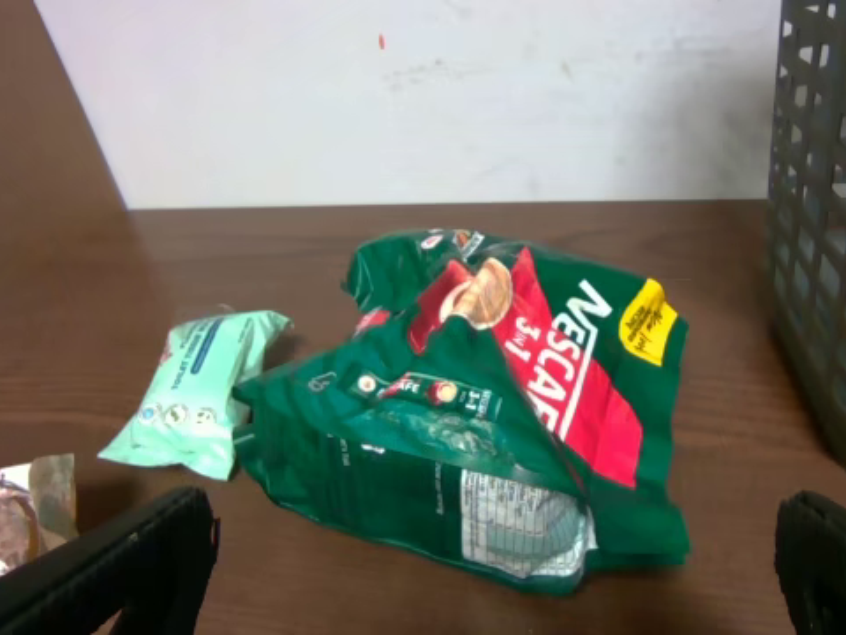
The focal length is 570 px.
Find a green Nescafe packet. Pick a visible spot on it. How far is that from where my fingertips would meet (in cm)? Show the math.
Where the fingertips would meet: pixel (490, 521), depth ~ 9.5 cm
Green Nescafe packet: pixel (476, 406), depth ~ 24.1 cm
Forward = object depth - fingertip depth = 24.1 - 9.5 = 14.6 cm
Right of the fingertips ~ -0.7 cm
Down from the fingertips ~ 0.3 cm
Straight-line distance = sqrt(forward**2 + right**2 + down**2) = sqrt(14.6**2 + (-0.7)**2 + 0.3**2) = 14.6 cm
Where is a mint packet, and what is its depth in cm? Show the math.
Location: (194, 388)
Edge pixels: (163, 466), (225, 315)
Size in pixels = sqrt((225 - 163)**2 + (466 - 315)**2) = 163 px
Physical size ~ 10.0 cm
Distance from the camera = focal length * physical size / size in pixels = 570 * 10.0 / 163 = 35.0 cm
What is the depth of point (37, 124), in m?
0.574
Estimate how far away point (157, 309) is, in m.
0.489
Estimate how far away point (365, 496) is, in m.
0.258
